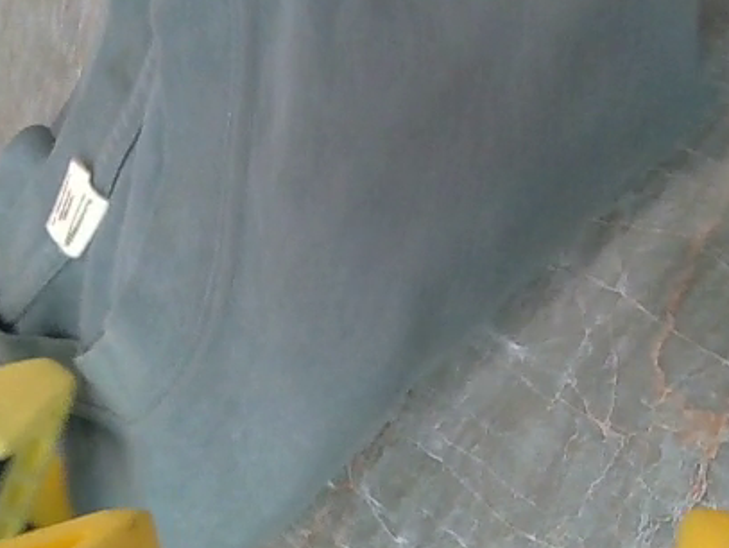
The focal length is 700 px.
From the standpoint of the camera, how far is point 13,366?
223 millimetres

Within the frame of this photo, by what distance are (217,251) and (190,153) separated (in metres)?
0.031

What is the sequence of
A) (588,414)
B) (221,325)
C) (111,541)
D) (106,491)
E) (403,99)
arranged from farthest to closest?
(106,491) → (221,325) → (588,414) → (403,99) → (111,541)

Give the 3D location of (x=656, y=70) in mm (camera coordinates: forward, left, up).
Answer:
(136, -58, 41)

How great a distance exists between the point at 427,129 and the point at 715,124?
0.061 m

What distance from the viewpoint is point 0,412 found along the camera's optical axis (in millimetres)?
207

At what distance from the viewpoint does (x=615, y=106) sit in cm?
13.9

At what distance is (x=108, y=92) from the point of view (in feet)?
0.806

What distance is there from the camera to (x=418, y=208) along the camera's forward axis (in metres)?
0.155

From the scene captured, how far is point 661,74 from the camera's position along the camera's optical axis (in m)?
0.136

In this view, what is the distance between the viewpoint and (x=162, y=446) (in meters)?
0.217

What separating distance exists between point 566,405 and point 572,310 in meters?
0.025

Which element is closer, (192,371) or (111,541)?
(111,541)

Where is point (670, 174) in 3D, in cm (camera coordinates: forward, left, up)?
(15.0, -6.8, 2.2)

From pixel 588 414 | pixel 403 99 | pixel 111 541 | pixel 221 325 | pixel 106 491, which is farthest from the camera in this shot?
pixel 106 491

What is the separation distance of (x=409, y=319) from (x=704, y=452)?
2.92 inches

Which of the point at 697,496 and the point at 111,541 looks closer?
the point at 111,541

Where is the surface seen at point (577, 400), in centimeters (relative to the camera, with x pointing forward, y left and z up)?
(17.3, -5.4, -3.2)

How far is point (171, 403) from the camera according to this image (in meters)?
0.211

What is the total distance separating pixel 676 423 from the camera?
0.158 metres

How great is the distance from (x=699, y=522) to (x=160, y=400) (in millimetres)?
165

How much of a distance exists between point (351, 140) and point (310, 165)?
0.013 m

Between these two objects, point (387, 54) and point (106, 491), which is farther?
point (106, 491)
